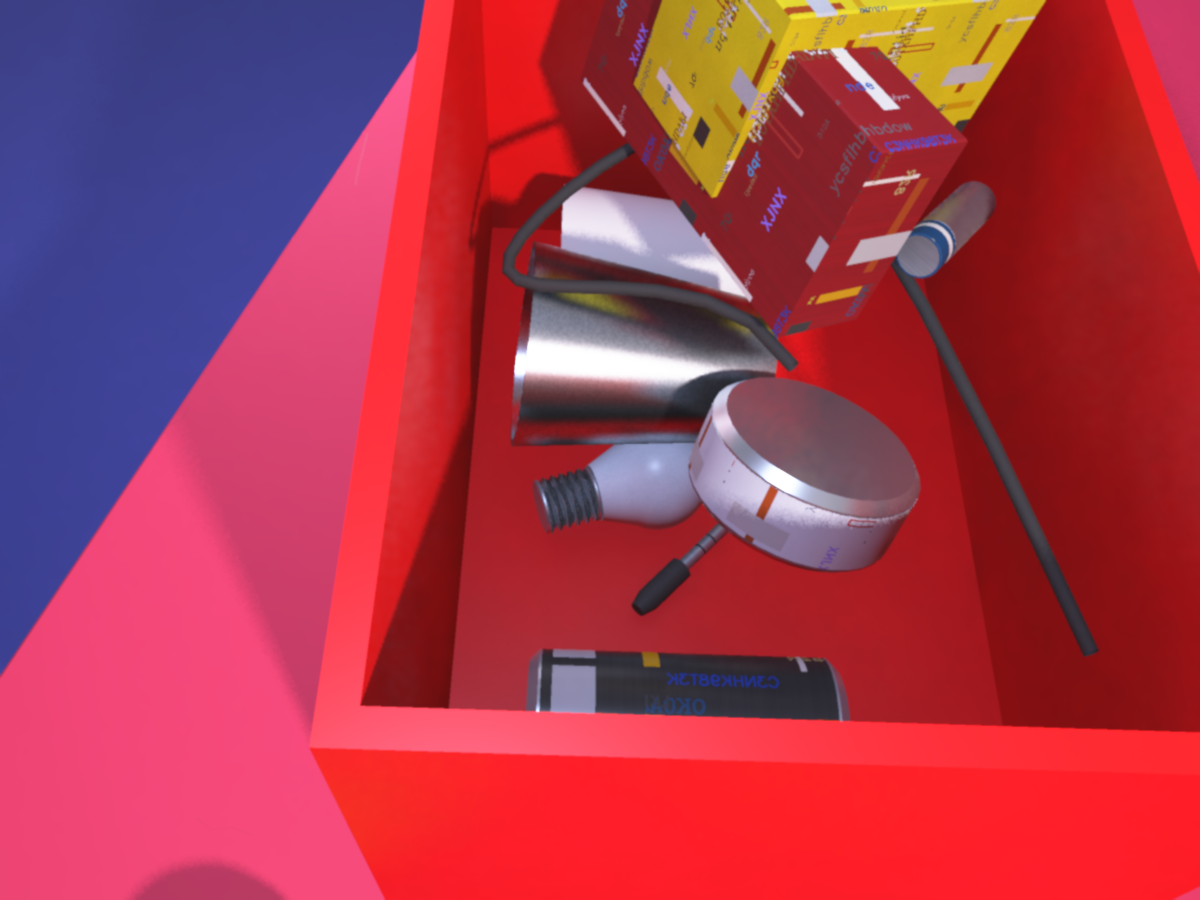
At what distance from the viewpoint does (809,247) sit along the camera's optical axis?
0.403 m

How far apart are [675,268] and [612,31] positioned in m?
0.126

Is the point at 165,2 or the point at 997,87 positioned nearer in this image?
the point at 997,87

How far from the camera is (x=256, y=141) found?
173.6cm

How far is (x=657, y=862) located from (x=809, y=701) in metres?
0.111

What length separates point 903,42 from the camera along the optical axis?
1.355 feet

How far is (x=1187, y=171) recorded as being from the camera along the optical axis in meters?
0.386

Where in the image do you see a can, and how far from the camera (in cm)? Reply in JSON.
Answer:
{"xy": [802, 475], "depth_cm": 41.7}

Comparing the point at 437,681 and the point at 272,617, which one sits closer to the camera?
the point at 437,681

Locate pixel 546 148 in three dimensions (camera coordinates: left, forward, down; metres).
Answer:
(0.028, 0.602, -0.155)

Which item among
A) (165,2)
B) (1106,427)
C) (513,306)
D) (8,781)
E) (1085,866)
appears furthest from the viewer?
(165,2)

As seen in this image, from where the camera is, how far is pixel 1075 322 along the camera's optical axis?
0.449 metres

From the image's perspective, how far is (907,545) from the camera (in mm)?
553

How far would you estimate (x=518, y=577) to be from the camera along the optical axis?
1.756 feet

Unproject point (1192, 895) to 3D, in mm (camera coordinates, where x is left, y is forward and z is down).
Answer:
(-240, 474, 181)

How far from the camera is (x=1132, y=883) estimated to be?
1.197ft

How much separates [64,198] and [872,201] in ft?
5.097

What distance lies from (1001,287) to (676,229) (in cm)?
15.2

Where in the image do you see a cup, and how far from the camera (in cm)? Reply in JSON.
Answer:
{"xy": [623, 358], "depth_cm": 46.7}
